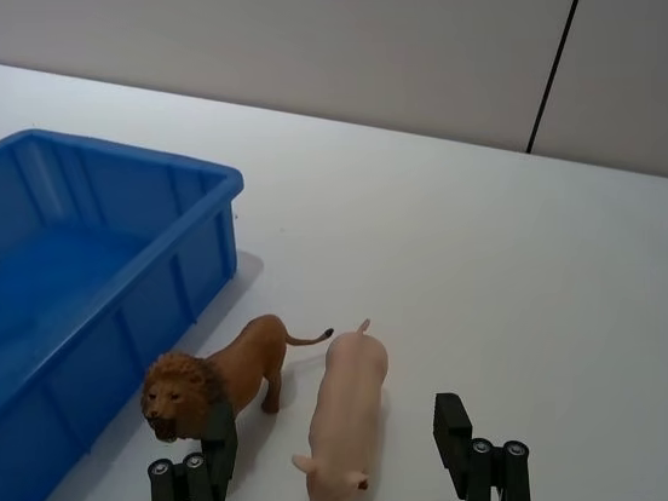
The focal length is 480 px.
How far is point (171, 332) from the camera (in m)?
0.275
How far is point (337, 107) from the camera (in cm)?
53.2
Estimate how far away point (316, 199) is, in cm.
41.0
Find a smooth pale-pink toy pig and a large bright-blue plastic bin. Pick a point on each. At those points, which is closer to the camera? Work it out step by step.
Smooth pale-pink toy pig: at (345, 420), depth ~ 19.3 cm
Large bright-blue plastic bin: at (85, 248), depth ~ 34.5 cm
Depths: 19.3 < 34.5
Closer to the camera: smooth pale-pink toy pig
